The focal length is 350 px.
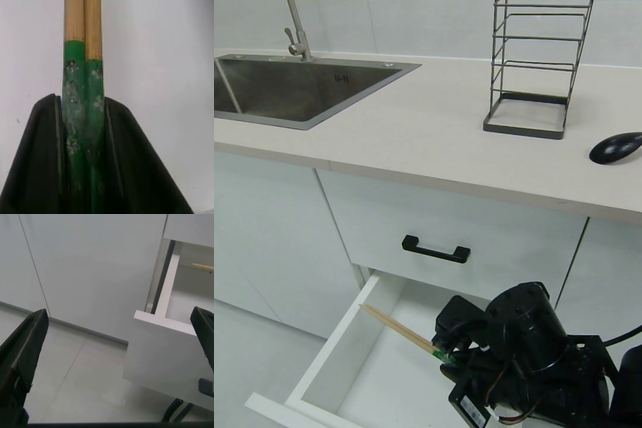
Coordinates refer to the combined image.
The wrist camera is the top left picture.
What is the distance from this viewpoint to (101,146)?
0.328 feet

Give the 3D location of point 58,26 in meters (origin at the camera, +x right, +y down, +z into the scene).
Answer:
(-0.045, -0.073, 0.312)

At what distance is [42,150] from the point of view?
0.303ft

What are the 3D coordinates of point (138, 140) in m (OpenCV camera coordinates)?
(0.008, 0.010, 0.098)

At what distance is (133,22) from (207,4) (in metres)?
0.07

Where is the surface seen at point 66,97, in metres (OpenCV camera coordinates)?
(-0.012, -0.003, 0.103)

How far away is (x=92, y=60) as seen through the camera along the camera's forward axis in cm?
10.7

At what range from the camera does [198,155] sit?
0.30 meters

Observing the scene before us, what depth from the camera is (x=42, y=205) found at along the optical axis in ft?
0.26

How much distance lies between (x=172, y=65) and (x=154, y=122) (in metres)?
0.06

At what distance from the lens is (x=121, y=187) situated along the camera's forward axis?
0.281 feet

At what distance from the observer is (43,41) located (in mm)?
308

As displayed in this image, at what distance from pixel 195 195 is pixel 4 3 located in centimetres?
23.8

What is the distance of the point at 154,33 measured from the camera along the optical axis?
1.061 ft

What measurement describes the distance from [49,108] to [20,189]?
31 mm

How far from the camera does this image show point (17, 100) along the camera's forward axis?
0.30m
